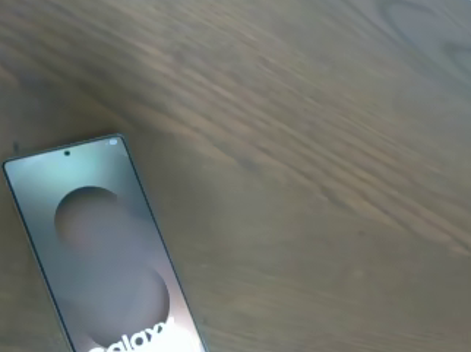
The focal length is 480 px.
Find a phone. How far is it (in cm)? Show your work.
Pixel: (87, 215)
Edge pixels: (48, 291), (164, 248)
Size in the image = sqrt((164 - 48)^2 + (291 - 248)^2) = 124 px
Actual size: about 7.5 cm
Depth = focal length * actual size / size in the image = 480 * 7.5 / 124 = 29.0 cm
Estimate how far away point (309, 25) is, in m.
0.446
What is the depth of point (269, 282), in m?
0.361
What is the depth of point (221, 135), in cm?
36.8
